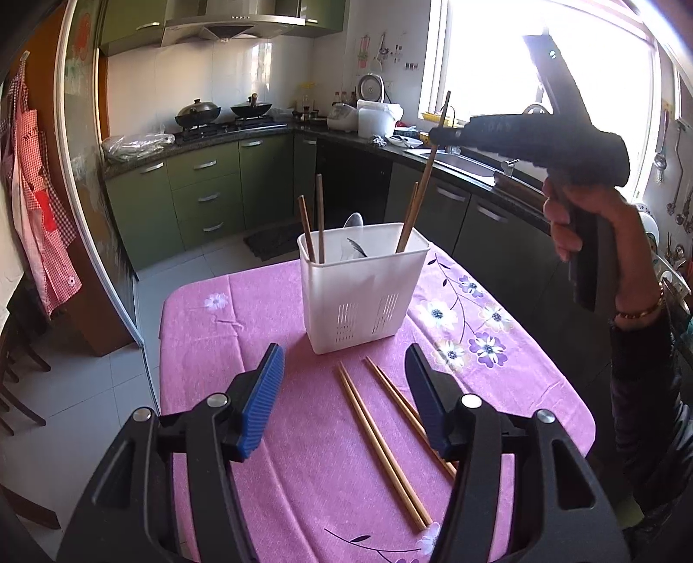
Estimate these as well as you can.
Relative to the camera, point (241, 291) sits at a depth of 17.2 in.
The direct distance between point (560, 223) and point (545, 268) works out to 30.2 in.
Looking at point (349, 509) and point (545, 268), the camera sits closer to point (349, 509).
